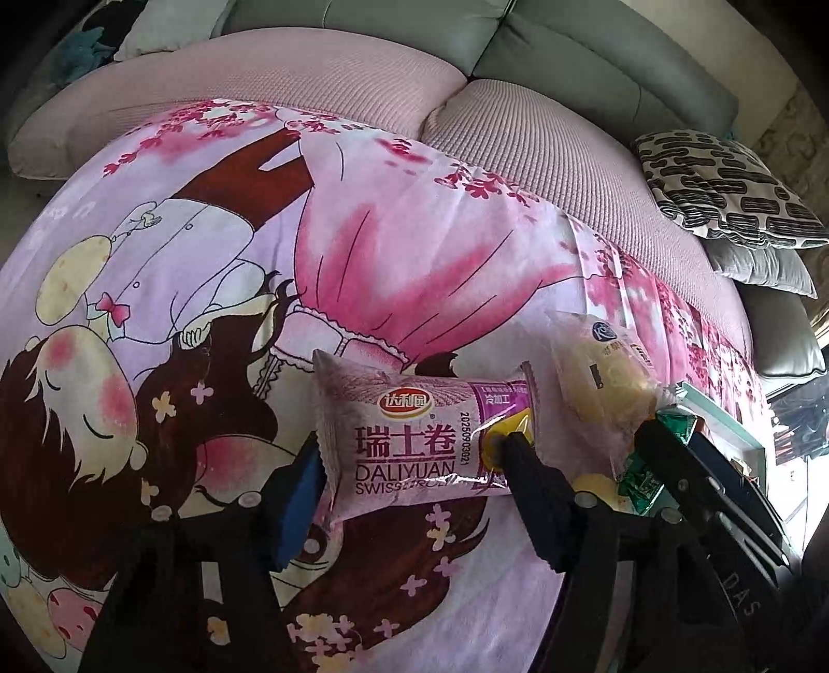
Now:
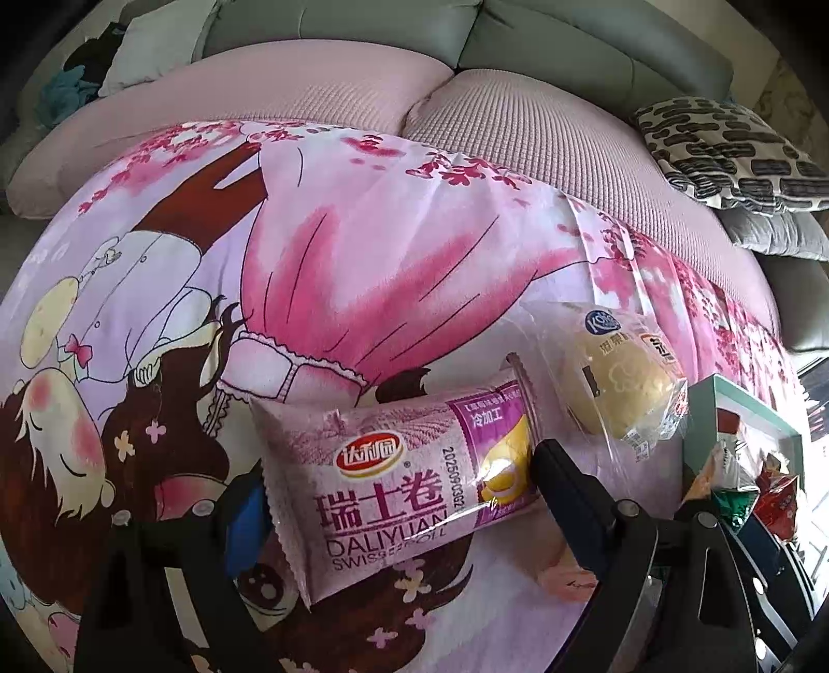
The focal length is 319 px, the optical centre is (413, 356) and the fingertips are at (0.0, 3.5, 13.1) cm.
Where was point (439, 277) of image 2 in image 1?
[463, 278]
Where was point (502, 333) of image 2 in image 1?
[514, 335]
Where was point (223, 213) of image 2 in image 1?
[271, 195]
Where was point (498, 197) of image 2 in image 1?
[512, 213]
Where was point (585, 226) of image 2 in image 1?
[582, 245]
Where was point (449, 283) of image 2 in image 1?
[472, 284]
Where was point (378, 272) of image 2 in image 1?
[414, 268]
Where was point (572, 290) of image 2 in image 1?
[569, 300]
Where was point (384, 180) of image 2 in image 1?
[416, 185]
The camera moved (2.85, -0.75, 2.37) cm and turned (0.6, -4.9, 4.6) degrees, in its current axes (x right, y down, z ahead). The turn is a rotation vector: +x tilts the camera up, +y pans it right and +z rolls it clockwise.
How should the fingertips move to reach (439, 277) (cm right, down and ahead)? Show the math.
In image 1: (463, 278)
Lens distortion: small
Corrected for the turn = (463, 278) rotated by (-0.6, 4.9, -4.6) degrees = (485, 275)
Parallax in x = 485 - 439 = 46 px
Pixels from centre = 485 - 413 = 72 px
Depth = (focal length × move right - pixels from centre × move ahead) / parallax = (319 × 2.85 - 72 × 2.37) / 46 = (909.15 - 170.64) / 46 = 738.51 / 46 = 16.1 cm
Right of the camera = (x - centre x) × depth / focal length = (439 - 413) × 16.1 / 319 = 1.3 cm
Down from the camera = (y - centre y) × depth / focal length = (277 - 356) × 16.1 / 319 = -4.0 cm
Offset = (right, down, depth) - fingertips = (1.3, -4.0, 16.1) - (0.0, 3.5, 13.1) = (1.3, -7.5, 3.0) cm
Between the fingers? no
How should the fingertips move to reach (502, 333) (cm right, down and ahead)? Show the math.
In image 1: (514, 335)
Lens distortion: small
Corrected for the turn = (514, 335) rotated by (-0.6, 4.9, -4.6) degrees = (543, 328)
Parallax in x = 543 - 502 = 41 px
Pixels from centre = 543 - 413 = 130 px
Depth = (focal length × move right - pixels from centre × move ahead) / parallax = (319 × 2.85 - 130 × 2.37) / 41 = (909.15 - 308.1) / 41 = 601.05 / 41 = 14.7 cm
Right of the camera ≈ 4.3 cm
Down from the camera ≈ -1.1 cm
Offset = (right, down, depth) - fingertips = (4.3, -1.1, 14.7) - (0.0, 3.5, 13.1) = (4.3, -4.6, 1.6) cm
Between the fingers? no
